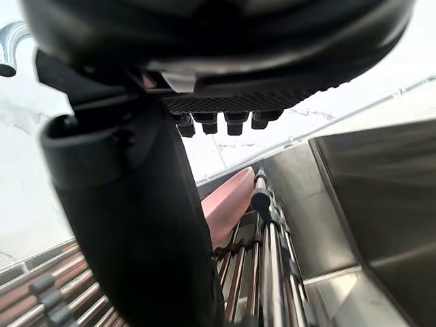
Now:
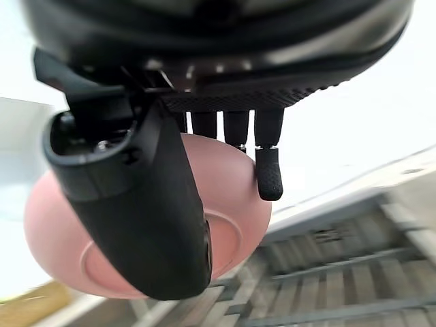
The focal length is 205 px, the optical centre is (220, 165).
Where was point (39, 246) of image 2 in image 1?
out of view
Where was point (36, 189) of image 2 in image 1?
out of view
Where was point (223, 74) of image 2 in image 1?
on the gripper
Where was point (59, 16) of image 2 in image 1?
on the gripper
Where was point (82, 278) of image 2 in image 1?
out of view
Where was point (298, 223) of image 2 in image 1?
hidden
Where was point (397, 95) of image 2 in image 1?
hidden
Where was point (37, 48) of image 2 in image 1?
on the gripper
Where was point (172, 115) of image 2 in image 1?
on the gripper
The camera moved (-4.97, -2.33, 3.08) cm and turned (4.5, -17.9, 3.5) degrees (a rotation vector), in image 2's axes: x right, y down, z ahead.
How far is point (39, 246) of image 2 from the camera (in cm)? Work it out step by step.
In image 1: out of view, so can't triangulate
Depth: about 9.2 cm
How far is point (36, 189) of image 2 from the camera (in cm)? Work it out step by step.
In image 1: out of view, so can't triangulate
Depth: about 9.0 cm
